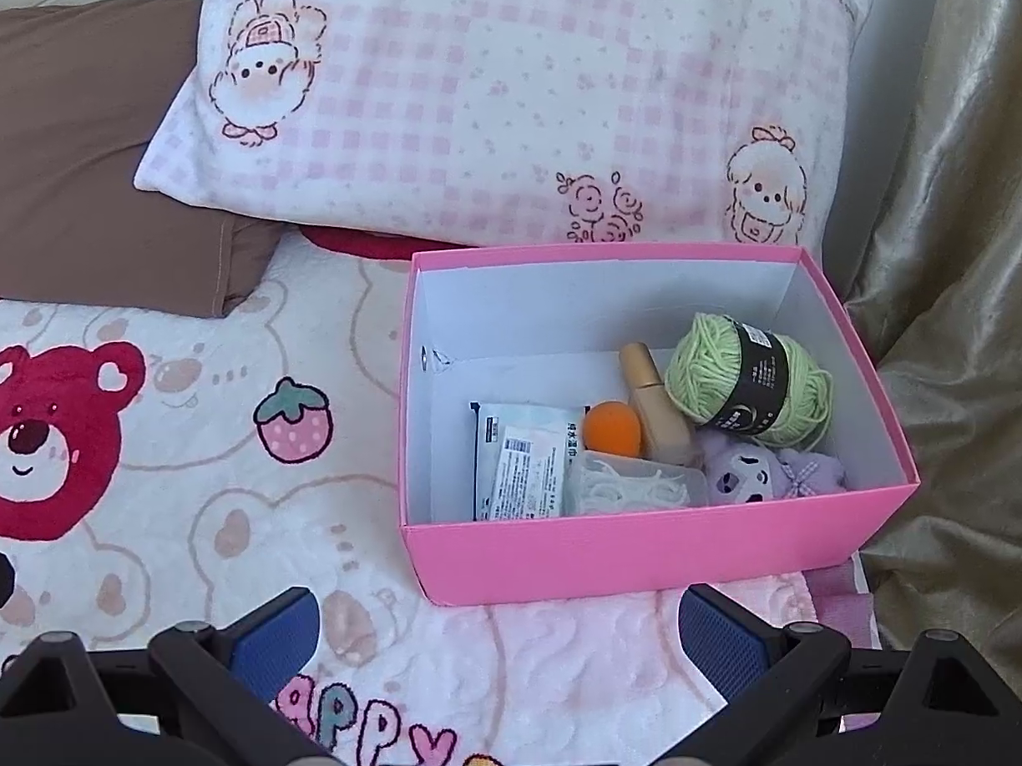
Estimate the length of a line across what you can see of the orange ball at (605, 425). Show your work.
Physical span ~ 4.1 cm
Opposite edges: (582, 422), (643, 432)
Span in pixels = sqrt((643 - 582)**2 + (432 - 422)**2) = 62 px
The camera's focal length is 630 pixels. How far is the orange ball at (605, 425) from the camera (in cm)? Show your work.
Distance = focal length * physical span / span in pixels = 630 * 4.1 / 62 = 41.7 cm
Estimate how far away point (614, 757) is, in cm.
31.2
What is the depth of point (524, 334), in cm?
46.1
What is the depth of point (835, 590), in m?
0.366
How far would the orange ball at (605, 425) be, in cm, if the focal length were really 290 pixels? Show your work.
Distance = focal length * physical span / span in pixels = 290 * 4.1 / 62 = 19.2 cm
